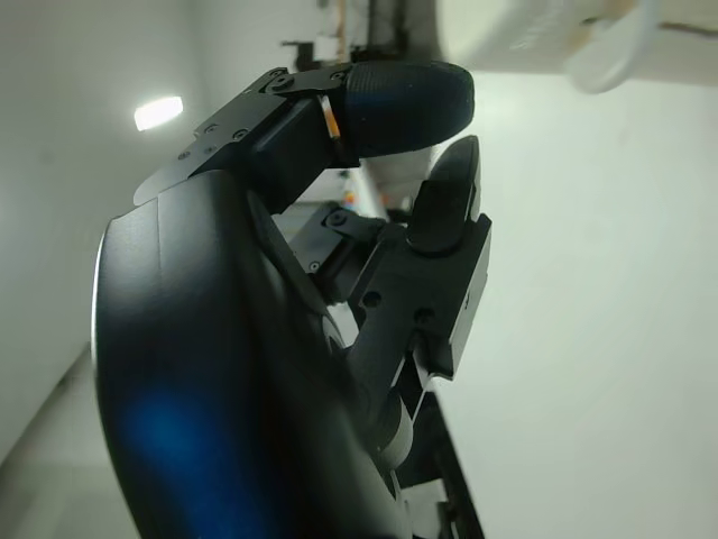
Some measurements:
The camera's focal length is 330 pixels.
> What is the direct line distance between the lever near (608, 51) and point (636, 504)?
approx 0.325 metres
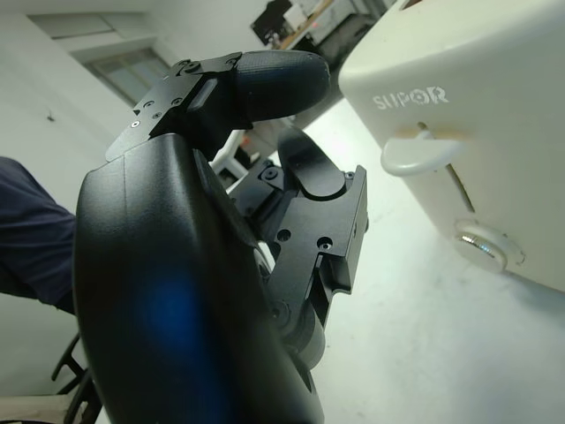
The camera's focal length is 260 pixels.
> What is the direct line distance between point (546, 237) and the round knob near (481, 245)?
approx 0.029 metres
